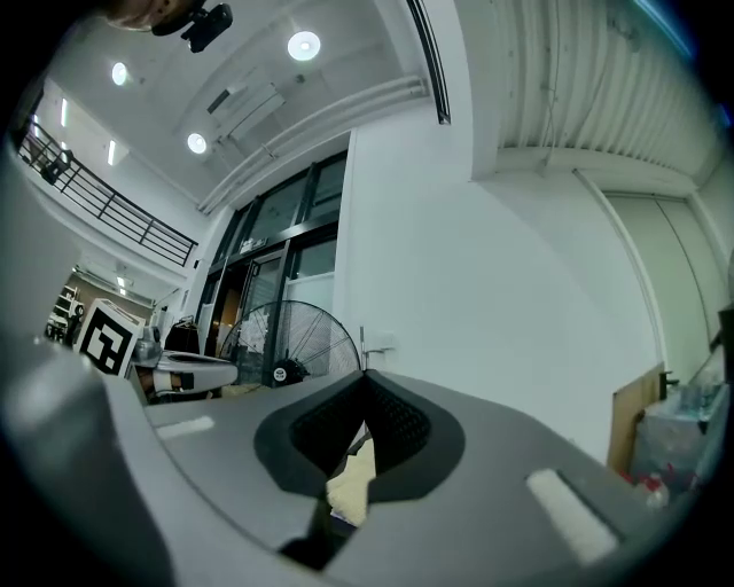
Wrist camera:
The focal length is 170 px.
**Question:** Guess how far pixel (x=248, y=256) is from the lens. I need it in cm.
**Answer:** 236.2 centimetres.

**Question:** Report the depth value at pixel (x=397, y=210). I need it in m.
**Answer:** The camera is 1.281 metres from pixel (x=397, y=210).

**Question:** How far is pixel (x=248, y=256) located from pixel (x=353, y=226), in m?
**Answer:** About 1.988 metres.

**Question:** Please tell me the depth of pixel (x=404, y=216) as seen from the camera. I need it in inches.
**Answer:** Looks like 48.7 inches.

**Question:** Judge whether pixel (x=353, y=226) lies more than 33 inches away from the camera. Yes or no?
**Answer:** Yes

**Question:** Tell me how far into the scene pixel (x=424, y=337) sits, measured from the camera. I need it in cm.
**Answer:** Roughly 90.1 centimetres.

